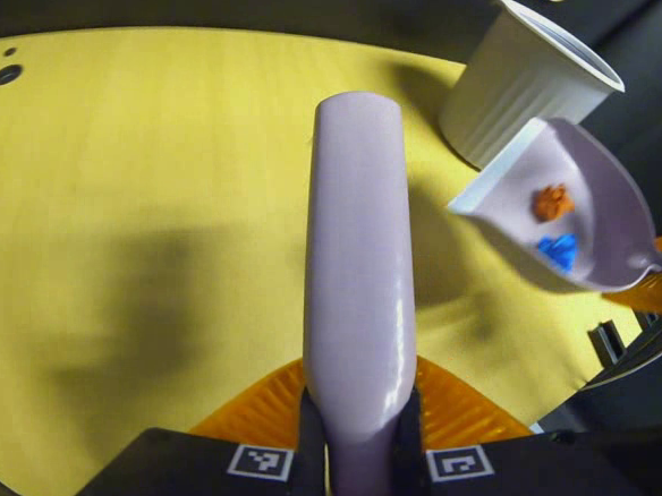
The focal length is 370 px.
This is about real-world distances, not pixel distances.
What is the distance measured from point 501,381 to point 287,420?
327 millimetres

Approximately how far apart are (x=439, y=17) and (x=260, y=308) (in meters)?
0.62

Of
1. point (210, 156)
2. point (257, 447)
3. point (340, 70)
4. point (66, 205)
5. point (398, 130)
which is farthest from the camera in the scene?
point (340, 70)

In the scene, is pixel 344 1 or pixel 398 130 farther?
pixel 344 1

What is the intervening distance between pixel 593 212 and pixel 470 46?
0.53 m

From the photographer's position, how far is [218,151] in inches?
14.37

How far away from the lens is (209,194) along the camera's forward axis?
338mm

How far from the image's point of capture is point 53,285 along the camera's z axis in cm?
24.1

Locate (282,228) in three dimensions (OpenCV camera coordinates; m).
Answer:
(-0.047, -0.021, 0.348)

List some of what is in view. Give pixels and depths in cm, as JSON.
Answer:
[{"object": "small broom", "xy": [359, 256], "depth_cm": 10.7}, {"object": "yellow desktop", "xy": [108, 233], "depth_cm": 28.2}, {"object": "bin", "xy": [522, 80], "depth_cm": 34.4}, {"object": "dustpan", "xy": [596, 228], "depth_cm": 28.3}]

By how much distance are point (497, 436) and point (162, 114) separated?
436 millimetres

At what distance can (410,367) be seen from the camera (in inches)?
4.03

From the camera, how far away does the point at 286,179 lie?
378mm

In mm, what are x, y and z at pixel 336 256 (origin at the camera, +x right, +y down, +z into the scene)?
(1, 3, 108)

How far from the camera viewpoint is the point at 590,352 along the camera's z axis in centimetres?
39.0

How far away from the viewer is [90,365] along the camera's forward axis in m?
0.23

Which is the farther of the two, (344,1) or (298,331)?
(344,1)

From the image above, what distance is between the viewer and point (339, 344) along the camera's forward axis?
10.1 cm
